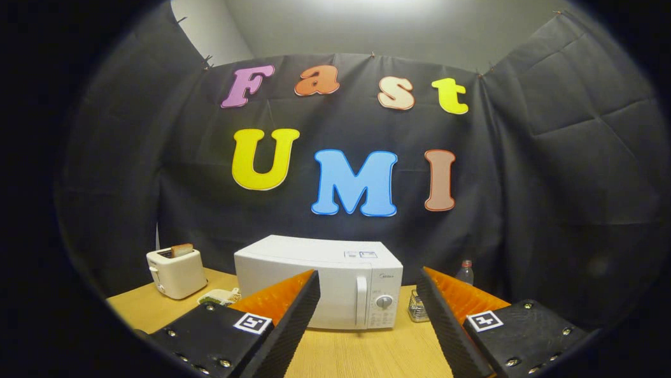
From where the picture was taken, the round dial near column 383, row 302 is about 40 centimeters away.
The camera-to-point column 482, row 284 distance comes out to 65 centimeters.
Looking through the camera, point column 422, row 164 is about 80 centimeters away.
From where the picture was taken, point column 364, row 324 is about 40 centimeters away.
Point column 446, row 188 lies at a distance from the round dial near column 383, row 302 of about 61 centimeters.
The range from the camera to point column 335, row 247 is 58 centimeters.
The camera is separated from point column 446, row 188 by 78 centimeters.
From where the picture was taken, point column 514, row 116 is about 61 centimeters away.
